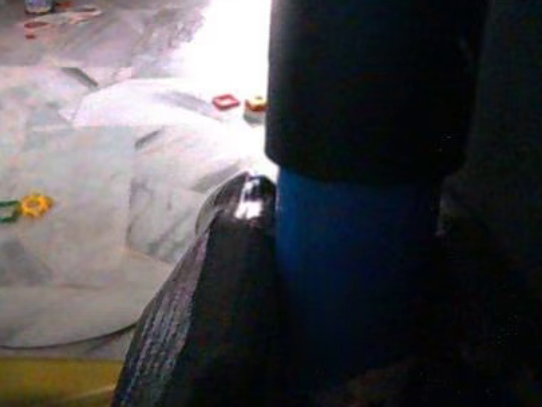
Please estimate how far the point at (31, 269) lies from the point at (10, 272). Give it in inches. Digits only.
1.6
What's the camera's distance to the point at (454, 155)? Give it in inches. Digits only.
2.5
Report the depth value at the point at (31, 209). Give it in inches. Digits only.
49.9
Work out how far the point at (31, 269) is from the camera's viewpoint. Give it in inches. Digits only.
44.3
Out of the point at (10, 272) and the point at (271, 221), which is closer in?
point at (271, 221)
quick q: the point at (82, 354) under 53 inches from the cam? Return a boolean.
true
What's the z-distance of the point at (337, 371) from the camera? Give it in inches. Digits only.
2.8
